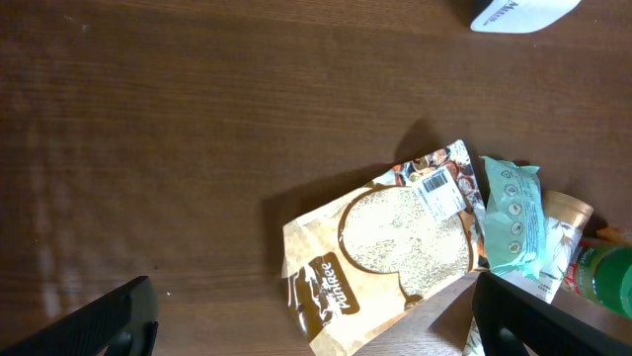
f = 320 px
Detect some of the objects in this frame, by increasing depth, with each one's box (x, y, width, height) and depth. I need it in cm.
- light green tissue packet: [483, 157, 63, 124], 30.3 cm
- green jar: [564, 238, 68, 80], 31.5 cm

